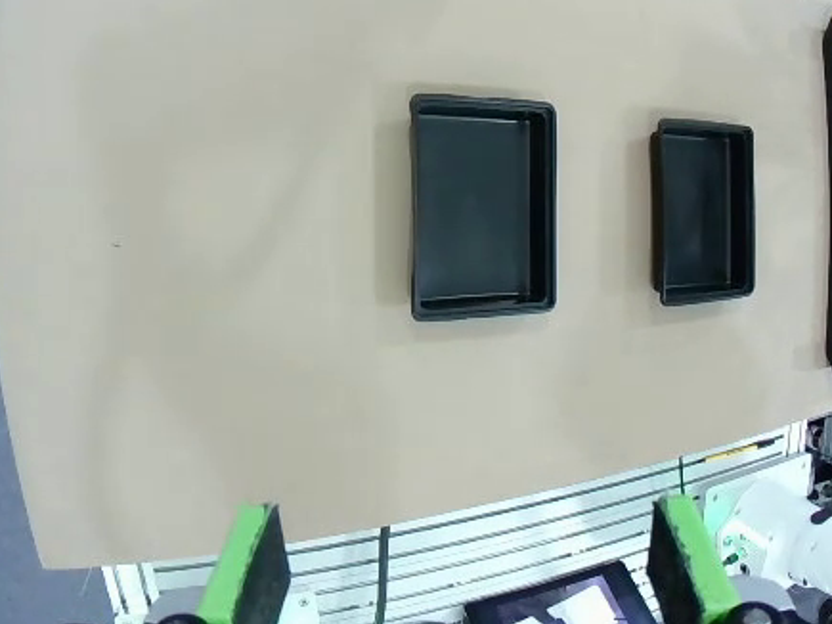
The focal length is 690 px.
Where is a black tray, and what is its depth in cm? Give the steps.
Pixel: (481, 152)
Edges: (482, 98), (482, 314)
Apparent span = 314 - 98 = 216 px
Physical span ≈ 18.9 cm
Distance from the camera = focal length × physical span / apparent span = 690 × 18.9 / 216 = 60.4 cm
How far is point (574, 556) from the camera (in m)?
0.891
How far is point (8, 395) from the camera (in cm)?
47.2
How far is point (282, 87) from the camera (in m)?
0.530
